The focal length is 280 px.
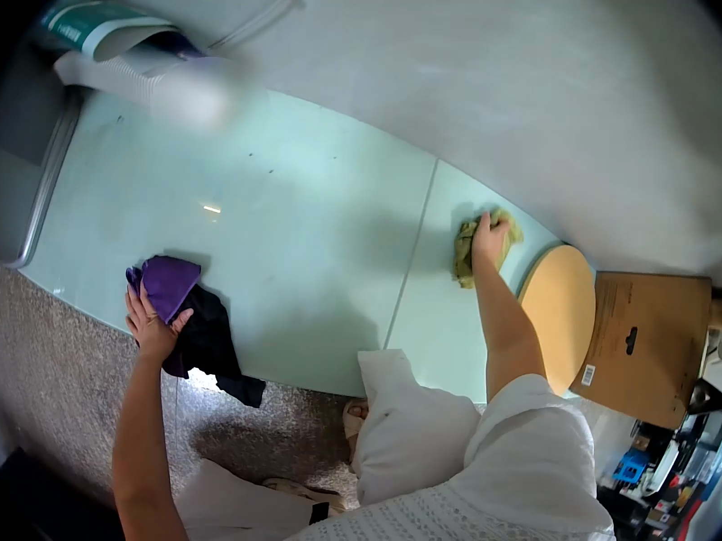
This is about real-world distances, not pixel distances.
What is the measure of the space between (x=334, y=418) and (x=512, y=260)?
55.1 centimetres

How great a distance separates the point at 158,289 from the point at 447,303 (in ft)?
1.695

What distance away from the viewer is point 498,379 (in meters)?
0.301

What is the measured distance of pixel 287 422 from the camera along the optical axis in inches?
20.73

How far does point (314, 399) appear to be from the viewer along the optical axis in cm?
54.9

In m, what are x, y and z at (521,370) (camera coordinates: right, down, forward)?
(0.204, 0.128, 0.296)

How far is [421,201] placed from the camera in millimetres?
509

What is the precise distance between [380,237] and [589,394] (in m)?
0.864

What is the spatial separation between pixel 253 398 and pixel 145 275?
322 mm

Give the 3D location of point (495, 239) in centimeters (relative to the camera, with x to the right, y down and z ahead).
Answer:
(26.3, -6.3, 49.8)

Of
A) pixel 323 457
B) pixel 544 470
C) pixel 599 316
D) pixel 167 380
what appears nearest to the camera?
pixel 544 470

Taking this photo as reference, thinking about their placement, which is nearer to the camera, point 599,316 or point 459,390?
point 459,390

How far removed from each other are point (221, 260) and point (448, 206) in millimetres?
434

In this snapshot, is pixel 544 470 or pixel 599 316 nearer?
pixel 544 470

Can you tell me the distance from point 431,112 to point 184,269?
454mm

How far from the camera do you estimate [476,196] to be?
1.813ft

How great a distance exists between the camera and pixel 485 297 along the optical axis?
0.417 m

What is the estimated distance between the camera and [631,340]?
1.746 ft

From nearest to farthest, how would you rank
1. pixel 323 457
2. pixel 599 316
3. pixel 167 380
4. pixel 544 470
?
1. pixel 544 470
2. pixel 167 380
3. pixel 323 457
4. pixel 599 316

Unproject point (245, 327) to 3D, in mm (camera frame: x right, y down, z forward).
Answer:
(-191, 93, 425)

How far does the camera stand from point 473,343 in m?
0.540

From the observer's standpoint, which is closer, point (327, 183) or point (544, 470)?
point (544, 470)

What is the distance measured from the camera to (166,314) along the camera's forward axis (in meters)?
0.335
